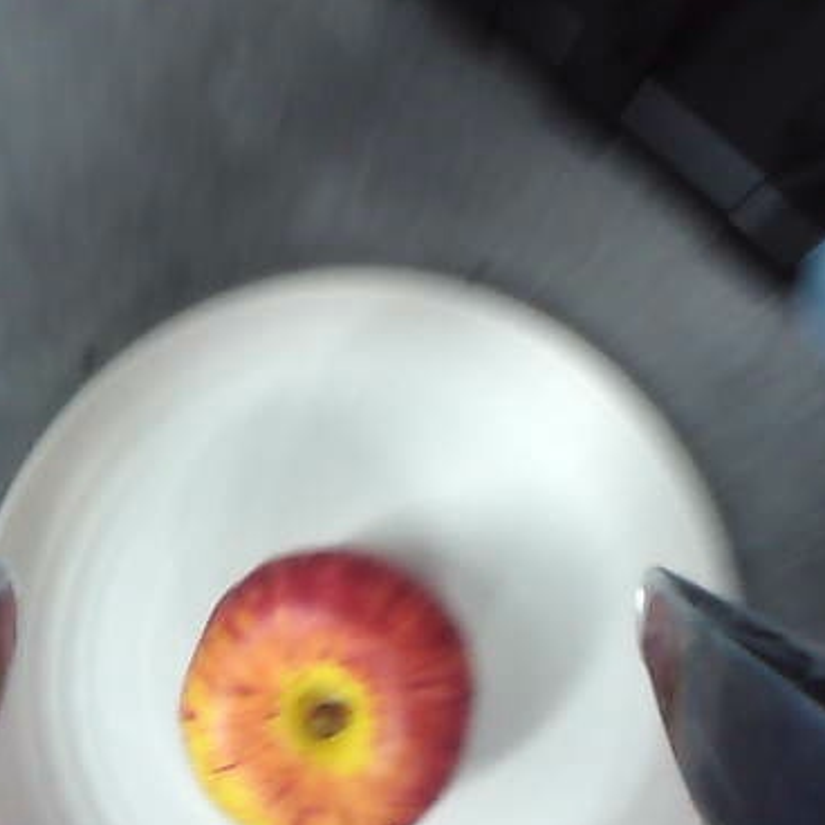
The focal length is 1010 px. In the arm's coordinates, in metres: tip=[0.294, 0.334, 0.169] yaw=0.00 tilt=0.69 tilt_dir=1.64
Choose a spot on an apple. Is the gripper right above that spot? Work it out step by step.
Apple: at (328, 675)
Where the gripper would land: (353, 650)
Gap right in the picture ~ -0.005 m
Gap up in the picture ~ -0.005 m
Picture right, in the arm's axes = (cos(yaw), sin(yaw)) = (cos(0.00), sin(0.00)) = (1.000, 0.000)
Picture up, in the arm's axes = (-sin(yaw), cos(yaw)) = (0.000, 1.000)
Move = gap right * picture right + gap up * picture up = -0.005 * (1.000, 0.000) + (-0.005) * (0.000, 1.000) = (-0.005, -0.005) m
Goal = tip + move = (0.294, 0.334) + (-0.005, -0.005) = (0.289, 0.329) m
Distance to move = sqrt((-0.005)**2 + (-0.005)**2) = 0.007 m
Lined up (within 0.02 m)? 0.007 < 0.02, so yes
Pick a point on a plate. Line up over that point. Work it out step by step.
Plate: at (413, 418)
Where the gripper would land: (353, 650)
Gap right in the picture ~ 0.016 m
Gap up in the picture ~ 0.070 m
Picture right, in the arm's axes = (cos(yaw), sin(yaw)) = (cos(0.00), sin(0.00)) = (1.000, 0.000)
Picture up, in the arm's axes = (-sin(yaw), cos(yaw)) = (0.000, 1.000)
Move = gap right * picture right + gap up * picture up = 0.016 * (1.000, 0.000) + 0.070 * (0.000, 1.000) = (0.016, 0.070) m
Goal = tip + move = (0.294, 0.334) + (0.016, 0.070) = (0.310, 0.404) m
Distance to move = sqrt(0.016**2 + 0.070**2) = 0.072 m
Lined up to begin with (within 0.02 m)? 0.072 >= 0.02, so no
